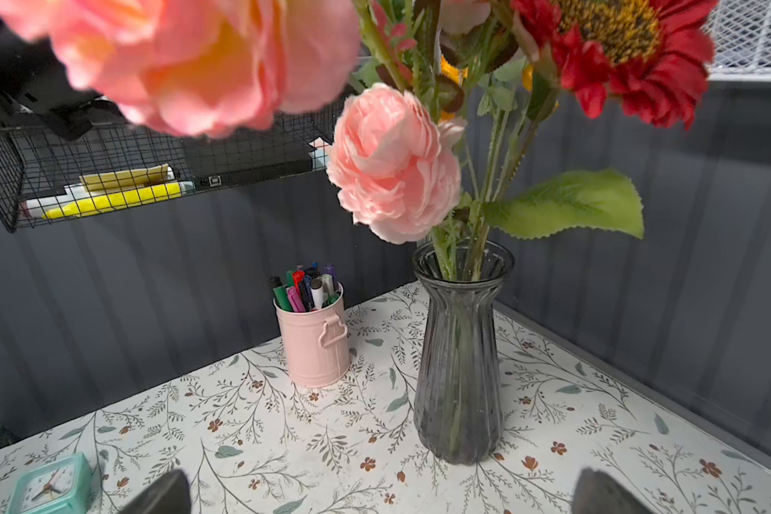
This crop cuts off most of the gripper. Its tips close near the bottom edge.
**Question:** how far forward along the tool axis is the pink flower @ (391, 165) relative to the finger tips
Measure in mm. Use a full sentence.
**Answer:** The forward distance from the fingertips along the tool axis to the pink flower @ (391, 165) is 132 millimetres.

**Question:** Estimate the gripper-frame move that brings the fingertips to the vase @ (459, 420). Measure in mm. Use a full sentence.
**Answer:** In the end effector's own frame, reaching the vase @ (459, 420) takes a move of 70 millimetres right, 226 millimetres down and 238 millimetres forward.

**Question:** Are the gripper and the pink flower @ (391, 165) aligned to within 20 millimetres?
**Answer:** no

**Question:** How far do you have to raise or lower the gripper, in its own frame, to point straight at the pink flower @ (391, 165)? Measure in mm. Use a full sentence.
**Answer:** The up/down offset of the pink flower @ (391, 165) from the tool axis, in the gripper's own frame, is 43 millimetres up.

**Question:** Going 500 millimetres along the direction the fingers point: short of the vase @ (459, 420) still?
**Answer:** no

